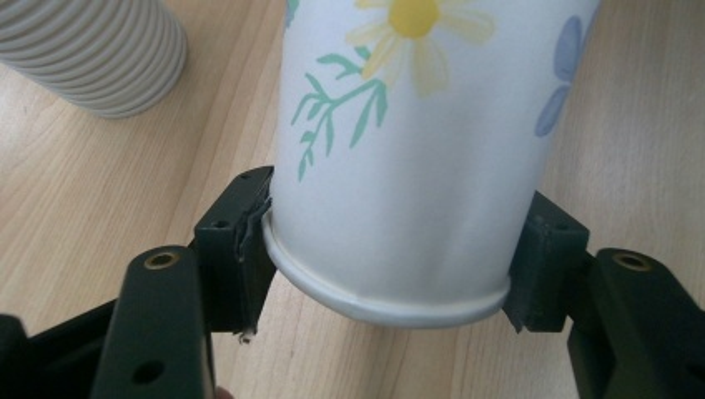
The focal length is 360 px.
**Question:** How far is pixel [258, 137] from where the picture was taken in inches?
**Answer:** About 7.1 in

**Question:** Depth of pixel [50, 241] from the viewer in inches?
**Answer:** About 7.2 in

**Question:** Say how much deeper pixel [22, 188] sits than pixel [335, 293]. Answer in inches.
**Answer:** About 4.8 in

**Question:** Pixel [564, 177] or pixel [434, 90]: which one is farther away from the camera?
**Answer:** Pixel [564, 177]

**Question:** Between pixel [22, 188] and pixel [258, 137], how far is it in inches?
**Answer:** About 5.3 in

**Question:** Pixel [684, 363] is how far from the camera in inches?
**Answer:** About 1.9 in

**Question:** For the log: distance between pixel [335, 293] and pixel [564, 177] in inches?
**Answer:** About 5.1 in

